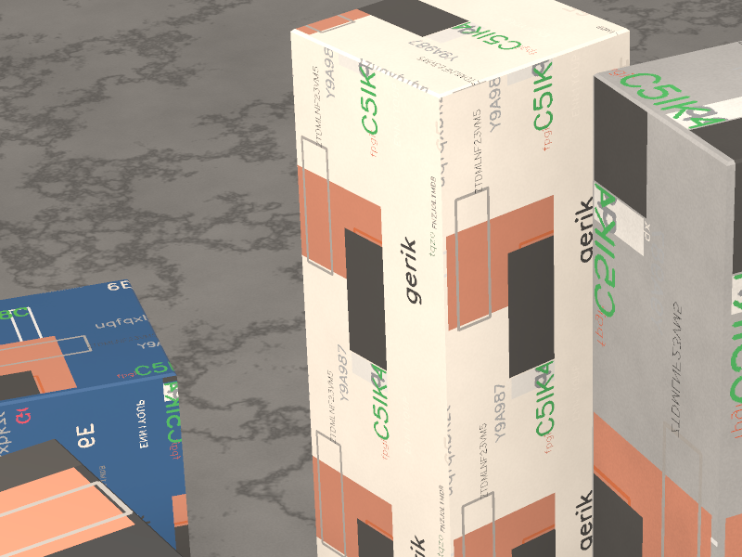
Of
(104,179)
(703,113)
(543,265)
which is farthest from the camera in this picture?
(104,179)

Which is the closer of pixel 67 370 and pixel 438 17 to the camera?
pixel 438 17

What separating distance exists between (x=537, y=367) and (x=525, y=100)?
89mm

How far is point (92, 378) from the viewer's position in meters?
0.896

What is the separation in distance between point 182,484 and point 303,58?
0.172 meters

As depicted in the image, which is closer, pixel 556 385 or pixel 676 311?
pixel 676 311

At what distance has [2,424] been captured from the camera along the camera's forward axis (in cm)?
88.6

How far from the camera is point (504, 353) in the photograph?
32.39 inches

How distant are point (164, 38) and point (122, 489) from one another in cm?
49.5

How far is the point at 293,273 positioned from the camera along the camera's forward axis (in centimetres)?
113.0

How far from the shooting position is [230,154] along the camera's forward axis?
1.239 meters

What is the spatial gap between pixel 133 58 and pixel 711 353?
64.9 centimetres

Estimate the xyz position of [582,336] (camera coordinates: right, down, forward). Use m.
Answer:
(0.065, 0.018, 0.843)

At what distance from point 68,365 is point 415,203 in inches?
6.49

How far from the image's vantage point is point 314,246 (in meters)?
0.845

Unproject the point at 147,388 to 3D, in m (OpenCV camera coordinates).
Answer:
(-0.073, 0.036, 0.896)

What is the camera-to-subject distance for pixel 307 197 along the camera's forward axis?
2.755ft

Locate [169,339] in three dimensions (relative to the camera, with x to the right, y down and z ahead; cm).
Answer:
(-8.0, 2.4, 108.3)

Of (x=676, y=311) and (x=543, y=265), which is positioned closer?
(x=676, y=311)

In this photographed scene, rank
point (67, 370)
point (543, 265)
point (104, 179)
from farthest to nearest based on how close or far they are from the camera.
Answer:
point (104, 179), point (67, 370), point (543, 265)

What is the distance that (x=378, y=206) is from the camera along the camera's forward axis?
31.91 inches

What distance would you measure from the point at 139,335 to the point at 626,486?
0.194 meters

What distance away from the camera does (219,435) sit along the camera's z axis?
1013 mm
